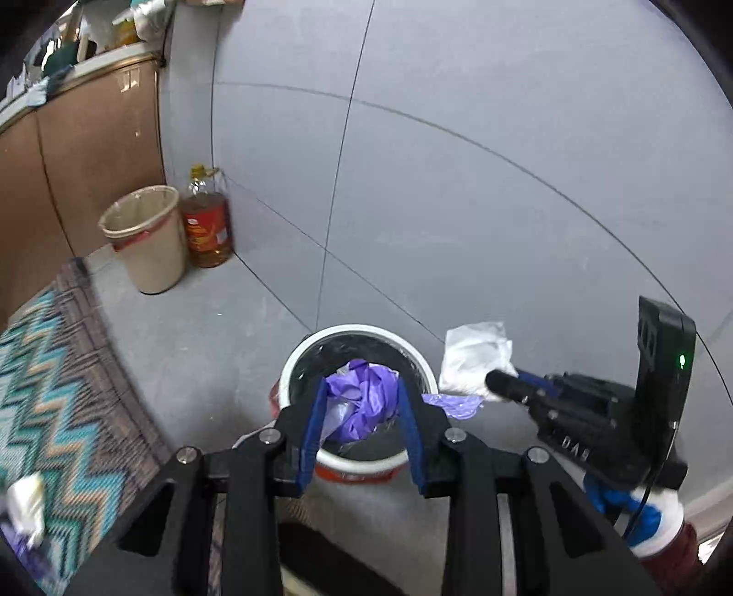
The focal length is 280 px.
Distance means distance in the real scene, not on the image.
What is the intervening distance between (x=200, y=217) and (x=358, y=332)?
25.03 inches

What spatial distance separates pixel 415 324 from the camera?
494 mm

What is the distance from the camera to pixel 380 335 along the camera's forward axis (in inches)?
19.60

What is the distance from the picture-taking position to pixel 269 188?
601 millimetres

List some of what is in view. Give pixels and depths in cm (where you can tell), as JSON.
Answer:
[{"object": "beige waste bin", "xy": [144, 239], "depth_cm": 58.2}, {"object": "white-rimmed trash bin", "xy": [293, 366], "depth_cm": 41.9}, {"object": "crumpled purple glove", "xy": [366, 401], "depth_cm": 11.3}, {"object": "zigzag-patterned cloth", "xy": [41, 375]}, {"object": "tissue", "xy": [474, 355], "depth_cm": 20.8}]

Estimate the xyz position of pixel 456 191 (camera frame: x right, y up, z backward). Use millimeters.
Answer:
(118, 149, -322)

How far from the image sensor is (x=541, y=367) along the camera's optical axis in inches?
13.66

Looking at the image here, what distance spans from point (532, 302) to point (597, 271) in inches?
3.95

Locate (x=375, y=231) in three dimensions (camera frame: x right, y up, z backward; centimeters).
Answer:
(2.1, 12.8, -45.1)

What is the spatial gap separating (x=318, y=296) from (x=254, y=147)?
0.410 metres

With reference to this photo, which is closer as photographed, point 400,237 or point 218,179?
point 400,237

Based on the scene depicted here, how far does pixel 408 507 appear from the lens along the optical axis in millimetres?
515

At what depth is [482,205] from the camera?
307 mm

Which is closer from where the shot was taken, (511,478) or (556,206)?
(511,478)

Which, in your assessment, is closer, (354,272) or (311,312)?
(354,272)

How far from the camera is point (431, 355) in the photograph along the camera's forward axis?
504mm

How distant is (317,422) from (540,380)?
0.163 metres

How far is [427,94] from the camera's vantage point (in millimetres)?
270
